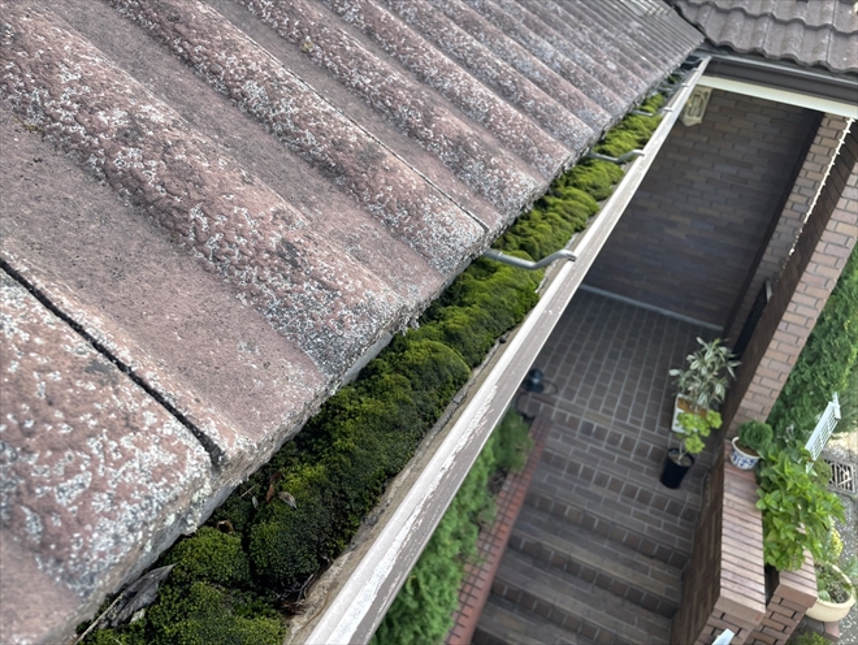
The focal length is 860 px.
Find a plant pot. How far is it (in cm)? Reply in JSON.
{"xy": [831, 607], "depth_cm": 489.4}
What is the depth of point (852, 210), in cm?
485.9
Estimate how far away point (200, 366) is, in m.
2.041
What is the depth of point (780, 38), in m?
4.543
